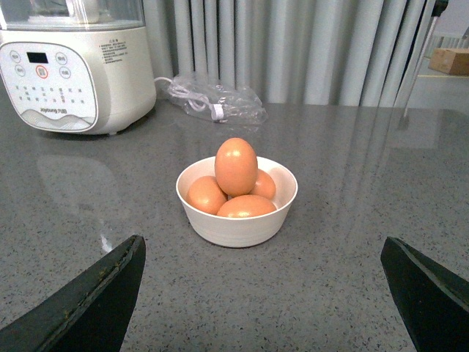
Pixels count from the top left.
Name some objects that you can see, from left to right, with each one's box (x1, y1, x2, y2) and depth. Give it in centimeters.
1. white kitchen appliance: [0, 0, 156, 134]; 41.4 cm
2. white cable: [154, 77, 224, 121]; 61.5 cm
3. clear plastic bag: [155, 73, 268, 125]; 61.3 cm
4. white bowl: [176, 157, 298, 248]; 25.3 cm
5. brown egg: [185, 176, 227, 215]; 28.1 cm
6. brown egg: [215, 138, 258, 197]; 26.9 cm
7. brown egg: [217, 194, 276, 218]; 26.0 cm
8. brown egg: [249, 169, 276, 200]; 30.7 cm

